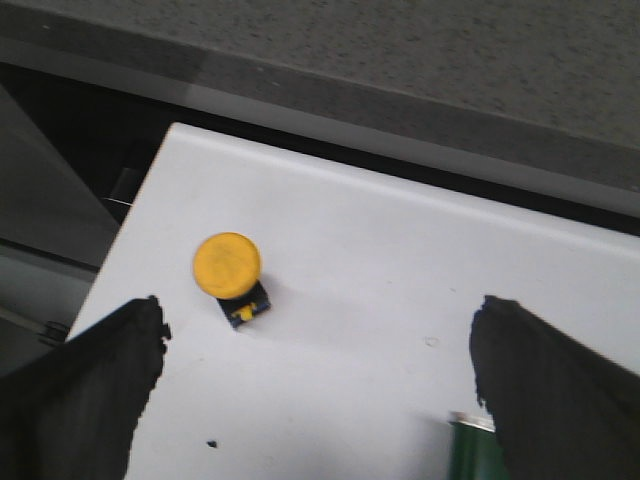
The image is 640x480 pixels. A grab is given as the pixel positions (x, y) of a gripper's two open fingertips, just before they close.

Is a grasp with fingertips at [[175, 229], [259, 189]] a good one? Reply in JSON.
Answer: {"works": false, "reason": "misses"}

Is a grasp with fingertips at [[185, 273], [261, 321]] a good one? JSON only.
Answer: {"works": true}

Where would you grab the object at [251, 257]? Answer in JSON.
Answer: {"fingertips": [[187, 302], [279, 260]]}

